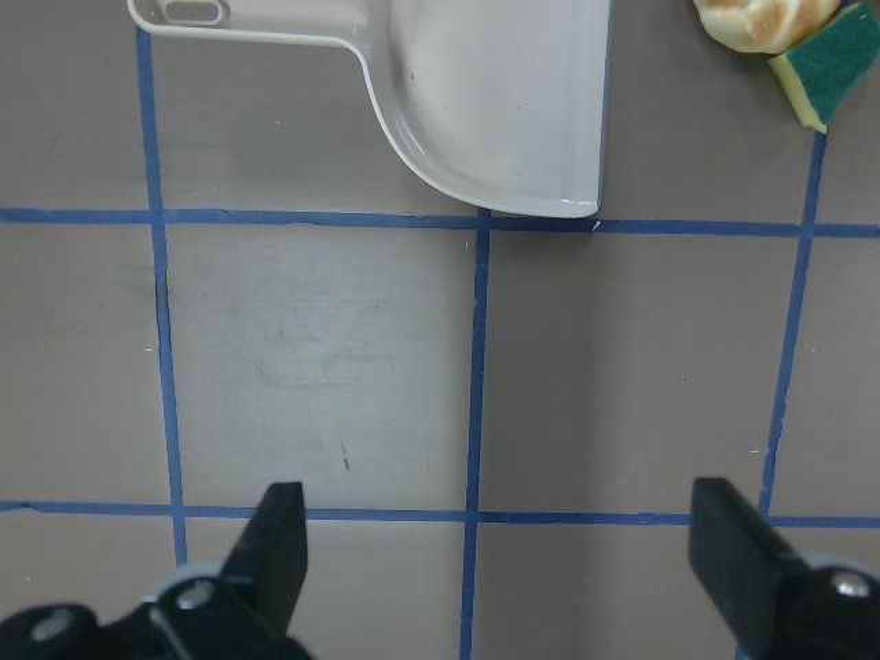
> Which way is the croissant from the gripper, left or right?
I'd say right.
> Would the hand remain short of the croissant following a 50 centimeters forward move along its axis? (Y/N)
N
